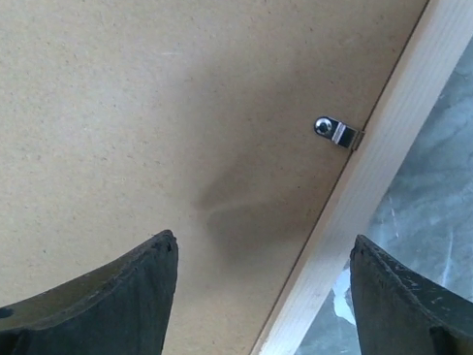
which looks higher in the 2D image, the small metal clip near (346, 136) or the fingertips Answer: the small metal clip near (346, 136)
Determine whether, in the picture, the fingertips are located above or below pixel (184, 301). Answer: above
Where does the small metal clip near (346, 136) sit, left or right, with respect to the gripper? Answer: right
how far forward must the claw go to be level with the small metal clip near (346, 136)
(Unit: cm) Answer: 3.1
